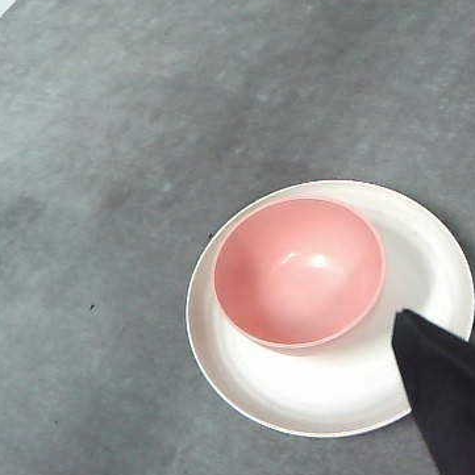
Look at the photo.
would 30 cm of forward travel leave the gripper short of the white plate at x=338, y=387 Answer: No
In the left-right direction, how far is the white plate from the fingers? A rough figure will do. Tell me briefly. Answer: Approximately 11 cm right.
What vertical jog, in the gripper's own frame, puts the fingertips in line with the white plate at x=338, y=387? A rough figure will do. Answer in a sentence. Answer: Shift 20 cm down.
